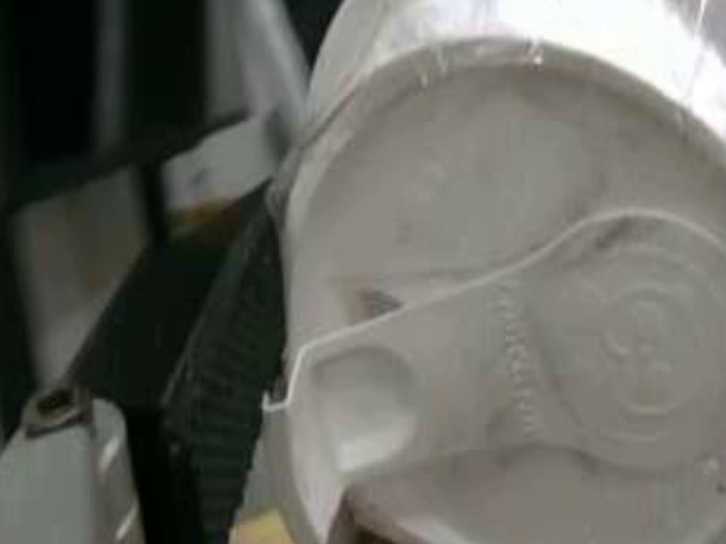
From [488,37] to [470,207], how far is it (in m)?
0.02

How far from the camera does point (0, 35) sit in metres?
0.71

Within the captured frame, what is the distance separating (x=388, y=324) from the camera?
113 millimetres

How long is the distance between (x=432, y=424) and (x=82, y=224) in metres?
0.96

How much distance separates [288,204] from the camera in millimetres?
115

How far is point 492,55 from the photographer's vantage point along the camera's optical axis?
97 millimetres

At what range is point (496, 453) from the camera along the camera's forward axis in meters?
0.12

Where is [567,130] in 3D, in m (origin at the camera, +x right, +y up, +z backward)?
(0.027, 0.014, -0.099)

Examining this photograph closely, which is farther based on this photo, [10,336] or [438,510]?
[10,336]

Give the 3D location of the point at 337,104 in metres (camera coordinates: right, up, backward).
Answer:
(-0.003, 0.018, -0.108)

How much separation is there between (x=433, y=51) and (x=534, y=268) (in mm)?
27

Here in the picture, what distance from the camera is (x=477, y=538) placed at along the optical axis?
0.13m

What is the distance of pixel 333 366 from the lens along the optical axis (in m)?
0.12

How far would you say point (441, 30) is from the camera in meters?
0.10

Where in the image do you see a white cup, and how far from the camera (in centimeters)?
(547, 231), 10.5 centimeters

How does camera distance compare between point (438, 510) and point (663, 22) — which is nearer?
point (663, 22)

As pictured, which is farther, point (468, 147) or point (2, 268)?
point (2, 268)
